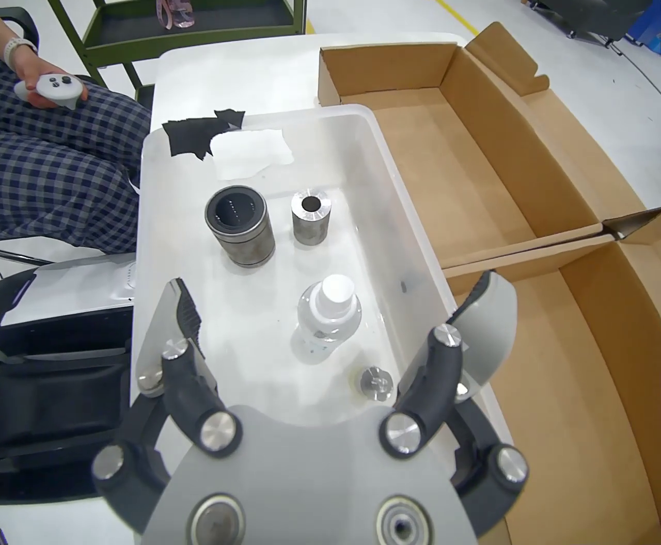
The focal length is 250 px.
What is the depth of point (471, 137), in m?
0.349
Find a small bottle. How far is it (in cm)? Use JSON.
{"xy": [327, 319], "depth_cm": 12.8}
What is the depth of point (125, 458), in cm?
6.3
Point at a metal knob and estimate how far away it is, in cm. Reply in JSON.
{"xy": [377, 383], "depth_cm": 20.5}
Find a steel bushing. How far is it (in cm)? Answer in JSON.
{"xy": [311, 218], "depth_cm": 22.8}
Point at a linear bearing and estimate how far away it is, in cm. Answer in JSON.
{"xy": [239, 227], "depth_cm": 20.0}
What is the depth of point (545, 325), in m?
0.244
